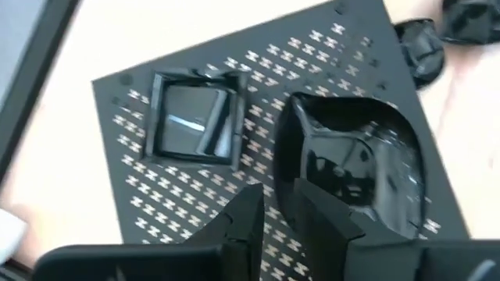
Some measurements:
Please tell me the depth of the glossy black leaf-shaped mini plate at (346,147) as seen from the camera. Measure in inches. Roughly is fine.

6

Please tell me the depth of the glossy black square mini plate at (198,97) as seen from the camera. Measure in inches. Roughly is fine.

7

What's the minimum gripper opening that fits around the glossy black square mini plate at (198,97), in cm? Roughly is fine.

6

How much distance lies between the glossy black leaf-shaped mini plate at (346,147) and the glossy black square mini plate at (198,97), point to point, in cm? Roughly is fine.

10

